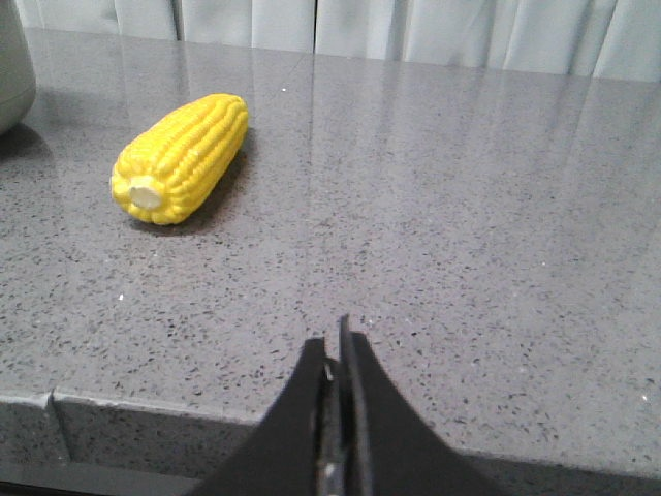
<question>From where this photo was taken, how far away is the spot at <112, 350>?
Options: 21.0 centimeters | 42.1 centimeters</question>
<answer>21.0 centimeters</answer>
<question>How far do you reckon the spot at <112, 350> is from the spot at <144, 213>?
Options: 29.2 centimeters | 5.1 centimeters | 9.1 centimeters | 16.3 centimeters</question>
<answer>9.1 centimeters</answer>
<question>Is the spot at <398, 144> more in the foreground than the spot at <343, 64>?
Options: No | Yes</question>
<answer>Yes</answer>
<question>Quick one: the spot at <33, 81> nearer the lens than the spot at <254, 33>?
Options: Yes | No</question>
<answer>Yes</answer>
